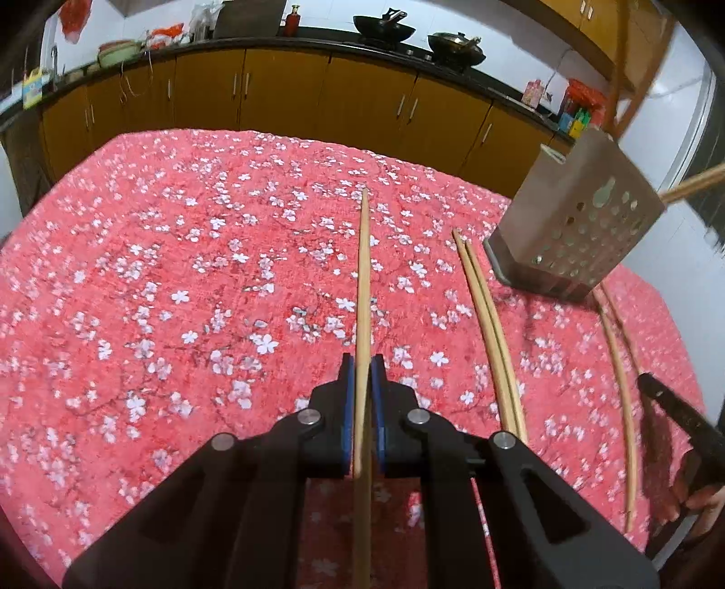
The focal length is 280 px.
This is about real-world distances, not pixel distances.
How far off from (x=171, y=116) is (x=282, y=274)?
147.7cm

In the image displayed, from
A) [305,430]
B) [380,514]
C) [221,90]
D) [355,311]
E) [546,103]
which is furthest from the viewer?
[546,103]

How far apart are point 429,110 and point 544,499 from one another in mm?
1339

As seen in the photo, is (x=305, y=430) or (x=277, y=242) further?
(x=277, y=242)

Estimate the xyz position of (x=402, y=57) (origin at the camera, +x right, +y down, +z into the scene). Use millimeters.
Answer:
(173, -1006, 848)

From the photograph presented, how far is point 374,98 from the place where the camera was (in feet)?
3.235

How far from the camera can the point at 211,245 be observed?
6.08 inches

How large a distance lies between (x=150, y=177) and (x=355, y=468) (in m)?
0.277

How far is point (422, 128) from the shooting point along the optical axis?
3.591 ft

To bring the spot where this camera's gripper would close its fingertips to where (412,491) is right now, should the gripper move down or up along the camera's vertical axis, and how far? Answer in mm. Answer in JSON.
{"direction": "down", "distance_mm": 50}

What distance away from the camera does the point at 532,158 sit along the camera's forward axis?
114.3cm

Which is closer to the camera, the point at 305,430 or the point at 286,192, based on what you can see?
the point at 305,430

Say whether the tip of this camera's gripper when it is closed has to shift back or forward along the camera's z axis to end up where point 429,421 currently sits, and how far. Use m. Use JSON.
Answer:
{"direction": "back", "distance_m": 0.059}

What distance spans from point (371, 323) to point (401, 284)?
0.038 m

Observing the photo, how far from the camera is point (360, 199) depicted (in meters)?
0.223

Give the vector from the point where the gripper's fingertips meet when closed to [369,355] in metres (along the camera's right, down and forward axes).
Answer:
(0.004, -0.007, -0.003)

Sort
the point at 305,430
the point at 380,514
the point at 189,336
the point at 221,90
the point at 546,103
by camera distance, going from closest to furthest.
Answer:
the point at 305,430 → the point at 380,514 → the point at 189,336 → the point at 221,90 → the point at 546,103

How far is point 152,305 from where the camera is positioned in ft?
0.389

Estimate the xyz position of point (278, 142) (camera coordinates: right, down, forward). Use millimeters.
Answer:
(-90, -167, 263)

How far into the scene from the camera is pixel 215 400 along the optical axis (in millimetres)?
102

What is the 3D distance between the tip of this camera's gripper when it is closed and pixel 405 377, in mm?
23

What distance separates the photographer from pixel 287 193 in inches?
8.06

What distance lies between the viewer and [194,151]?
0.224 metres

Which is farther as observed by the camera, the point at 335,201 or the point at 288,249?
the point at 335,201

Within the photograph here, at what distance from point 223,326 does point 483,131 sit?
140.1 centimetres

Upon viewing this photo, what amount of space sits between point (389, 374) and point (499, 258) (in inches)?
5.56

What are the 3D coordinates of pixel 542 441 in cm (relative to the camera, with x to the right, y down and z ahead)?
(10.6, 8.6, 12.1)
